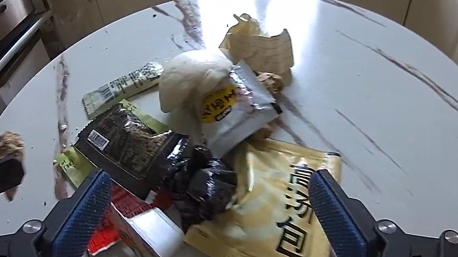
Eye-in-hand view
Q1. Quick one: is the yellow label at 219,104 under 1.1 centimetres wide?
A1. No

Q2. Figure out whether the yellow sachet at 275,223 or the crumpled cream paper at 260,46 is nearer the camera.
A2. The yellow sachet

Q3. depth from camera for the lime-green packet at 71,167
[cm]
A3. 17.0 centimetres

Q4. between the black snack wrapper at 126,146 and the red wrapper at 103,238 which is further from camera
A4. The black snack wrapper

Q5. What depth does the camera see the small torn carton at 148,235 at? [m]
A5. 0.117 metres

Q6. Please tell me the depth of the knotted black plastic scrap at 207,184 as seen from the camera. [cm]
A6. 12.4 centimetres

